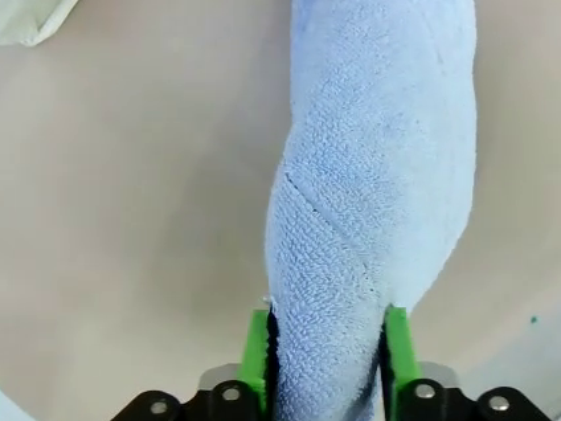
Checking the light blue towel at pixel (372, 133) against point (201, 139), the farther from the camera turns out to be point (201, 139).
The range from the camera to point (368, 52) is 15.1 cm.
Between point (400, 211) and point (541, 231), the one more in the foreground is point (400, 211).
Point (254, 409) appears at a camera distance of 9.7 cm.
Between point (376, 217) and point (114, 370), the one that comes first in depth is point (376, 217).
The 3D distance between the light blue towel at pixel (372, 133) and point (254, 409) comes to 8.6 cm.
